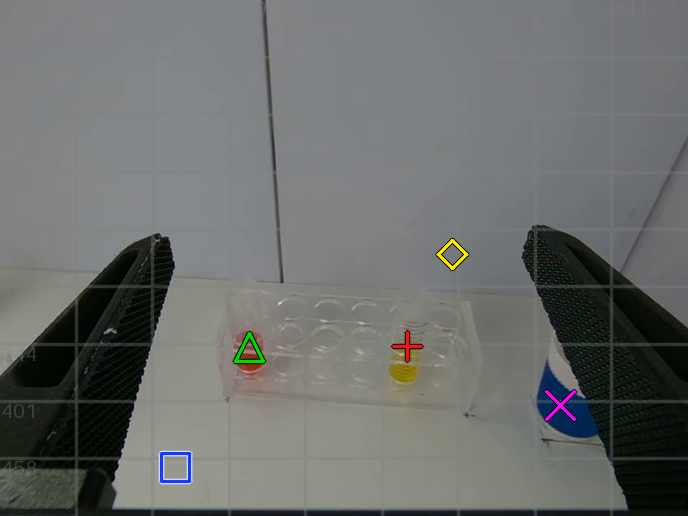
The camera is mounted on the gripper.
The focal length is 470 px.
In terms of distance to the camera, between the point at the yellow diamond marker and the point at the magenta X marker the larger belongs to the point at the yellow diamond marker.
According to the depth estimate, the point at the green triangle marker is 42.5 cm from the camera.
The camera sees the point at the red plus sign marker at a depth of 41.1 cm.
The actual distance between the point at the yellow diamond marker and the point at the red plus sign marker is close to 18.0 cm.
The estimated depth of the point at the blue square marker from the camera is 39.0 cm.
